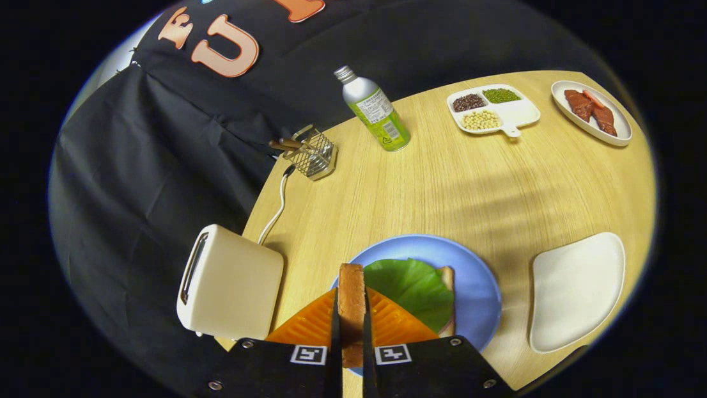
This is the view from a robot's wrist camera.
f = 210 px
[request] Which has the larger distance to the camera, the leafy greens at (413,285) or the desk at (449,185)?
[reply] The desk
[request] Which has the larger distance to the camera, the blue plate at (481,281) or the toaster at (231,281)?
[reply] The toaster
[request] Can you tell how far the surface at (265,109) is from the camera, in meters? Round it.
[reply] 0.78 meters
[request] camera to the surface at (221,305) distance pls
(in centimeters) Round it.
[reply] 23 centimeters
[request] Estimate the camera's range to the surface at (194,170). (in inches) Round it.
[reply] 31 inches
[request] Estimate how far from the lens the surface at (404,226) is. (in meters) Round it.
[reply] 0.28 meters
